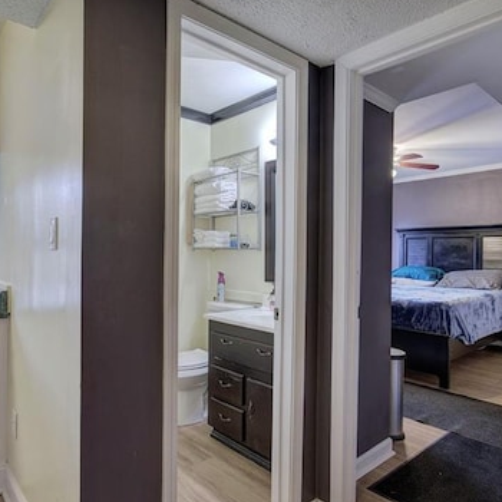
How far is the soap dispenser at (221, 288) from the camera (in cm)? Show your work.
Edges: (221, 271), (220, 302)
Actual size ≈ 26.1 cm
Size in the image = √((221 − 220)² + (302 − 271)²) = 31 px
Focal length ≈ 400 px
Depth = focal length × actual size ÷ size in the image = 400 × 26.1 ÷ 31 = 336.8 cm
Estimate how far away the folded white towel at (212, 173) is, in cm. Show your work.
Edges: (189, 180), (234, 169)
Actual size ≈ 37.8 cm
Size in the image = √((234 − 189)² + (180 − 169)²) = 46 px
Depth = focal length × actual size ÷ size in the image = 400 × 37.8 ÷ 46 = 328.7 cm
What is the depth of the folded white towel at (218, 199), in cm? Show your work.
Edges: (194, 202), (237, 199)
Actual size ≈ 33.8 cm
Size in the image = √((237 − 194)² + (202 − 199)²) = 43 px
Depth = focal length × actual size ÷ size in the image = 400 × 33.8 ÷ 43 = 314.4 cm
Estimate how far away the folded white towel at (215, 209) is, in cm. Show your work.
Edges: (194, 212), (229, 206)
Actual size ≈ 28.2 cm
Size in the image = √((229 − 194)² + (212 − 206)²) = 36 px
Depth = focal length × actual size ÷ size in the image = 400 × 28.2 ÷ 36 = 313.3 cm
